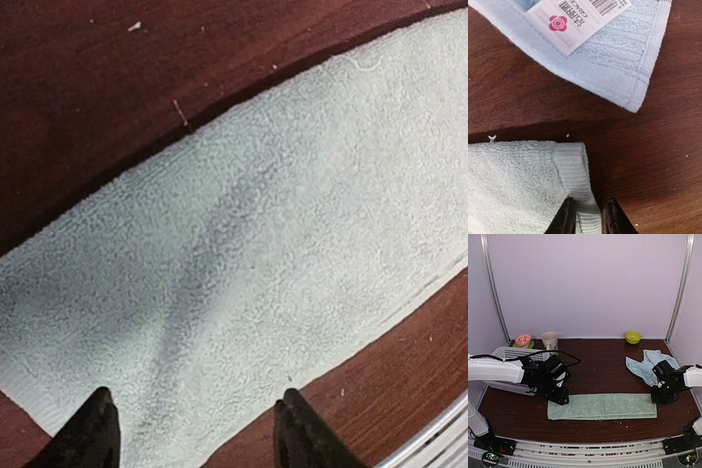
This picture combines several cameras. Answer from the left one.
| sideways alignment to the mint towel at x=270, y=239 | right 3.0 centimeters |
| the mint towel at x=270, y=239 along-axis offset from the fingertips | 6.7 centimeters |
